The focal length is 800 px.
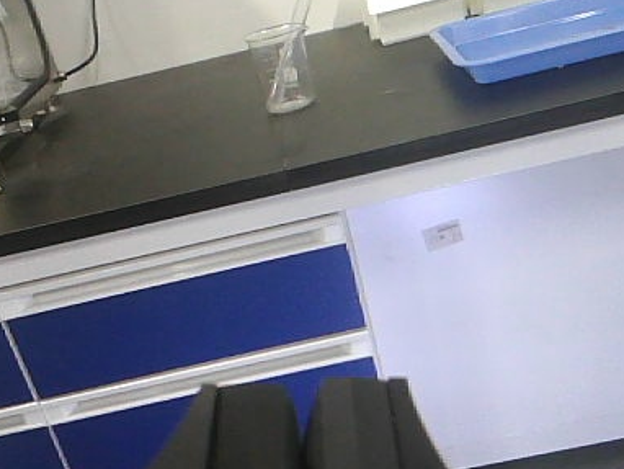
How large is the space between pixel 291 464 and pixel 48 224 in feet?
2.566

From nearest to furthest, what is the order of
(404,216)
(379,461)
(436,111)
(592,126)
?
(379,461) < (592,126) < (436,111) < (404,216)

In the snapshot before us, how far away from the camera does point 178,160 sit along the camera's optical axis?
3.054ft

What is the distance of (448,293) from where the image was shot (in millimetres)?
1288

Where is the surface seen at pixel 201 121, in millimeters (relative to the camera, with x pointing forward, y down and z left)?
(1068, -150, 144)

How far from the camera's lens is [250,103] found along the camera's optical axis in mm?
1101

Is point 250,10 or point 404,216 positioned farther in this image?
point 250,10

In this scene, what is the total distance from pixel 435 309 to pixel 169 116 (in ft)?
1.705

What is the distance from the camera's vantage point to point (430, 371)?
4.413ft

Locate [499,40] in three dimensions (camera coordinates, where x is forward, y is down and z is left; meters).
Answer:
(1.089, -0.262, -0.254)

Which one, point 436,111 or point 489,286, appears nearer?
point 436,111

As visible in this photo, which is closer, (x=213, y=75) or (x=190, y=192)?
(x=190, y=192)

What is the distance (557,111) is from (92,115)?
76.6 cm

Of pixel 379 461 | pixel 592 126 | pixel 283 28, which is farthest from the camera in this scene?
pixel 283 28

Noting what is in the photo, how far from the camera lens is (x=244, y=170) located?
0.836 metres

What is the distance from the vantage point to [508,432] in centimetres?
139.5

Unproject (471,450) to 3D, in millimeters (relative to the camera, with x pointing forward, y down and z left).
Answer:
(1408, 376, -280)

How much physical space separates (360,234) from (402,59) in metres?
0.279

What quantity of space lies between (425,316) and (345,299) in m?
0.439

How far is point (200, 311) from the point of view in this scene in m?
0.892

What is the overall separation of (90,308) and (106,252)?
0.077 metres

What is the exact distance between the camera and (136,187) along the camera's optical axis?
87.6cm

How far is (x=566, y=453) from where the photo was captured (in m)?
1.419
